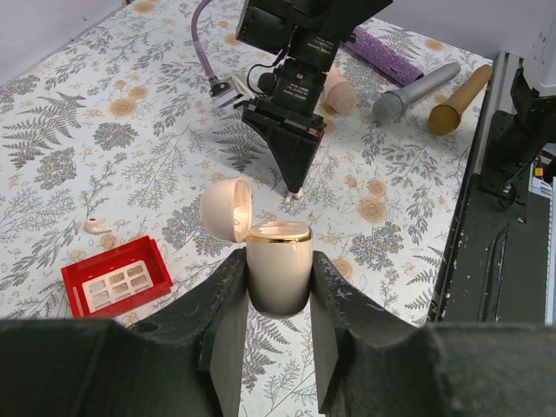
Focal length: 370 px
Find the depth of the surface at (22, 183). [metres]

0.493 m

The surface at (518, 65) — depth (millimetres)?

758 mm

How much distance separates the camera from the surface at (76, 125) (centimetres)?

55.8 cm

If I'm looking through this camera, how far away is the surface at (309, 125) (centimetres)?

45.5 cm

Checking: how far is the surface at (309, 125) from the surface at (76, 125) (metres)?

0.355 m

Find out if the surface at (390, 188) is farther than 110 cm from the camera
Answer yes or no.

No

